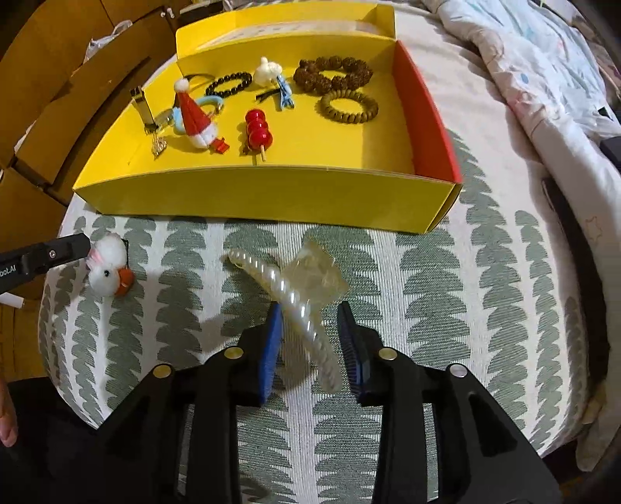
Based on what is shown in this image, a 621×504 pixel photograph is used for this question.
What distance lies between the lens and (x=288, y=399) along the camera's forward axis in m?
0.138

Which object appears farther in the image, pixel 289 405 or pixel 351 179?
pixel 289 405

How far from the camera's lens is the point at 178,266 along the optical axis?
0.181m

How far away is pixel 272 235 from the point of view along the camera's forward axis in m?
0.171

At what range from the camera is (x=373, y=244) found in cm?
15.6

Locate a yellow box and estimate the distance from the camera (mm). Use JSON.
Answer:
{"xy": [272, 194], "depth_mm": 140}

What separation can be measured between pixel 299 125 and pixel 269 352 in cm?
19.4

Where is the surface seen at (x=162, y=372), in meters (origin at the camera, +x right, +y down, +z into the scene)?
(-0.049, 0.042, 0.062)

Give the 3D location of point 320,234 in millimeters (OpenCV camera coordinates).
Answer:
(9, -10, 163)

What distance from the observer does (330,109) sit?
196 millimetres

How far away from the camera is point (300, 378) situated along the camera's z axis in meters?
0.142

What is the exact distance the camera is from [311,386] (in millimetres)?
139

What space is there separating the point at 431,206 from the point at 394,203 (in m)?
0.022

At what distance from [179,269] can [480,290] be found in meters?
0.236

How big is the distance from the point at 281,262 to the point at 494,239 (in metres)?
0.170

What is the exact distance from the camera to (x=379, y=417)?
0.414 feet

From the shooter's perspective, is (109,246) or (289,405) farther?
(109,246)

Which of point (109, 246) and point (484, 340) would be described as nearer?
point (484, 340)
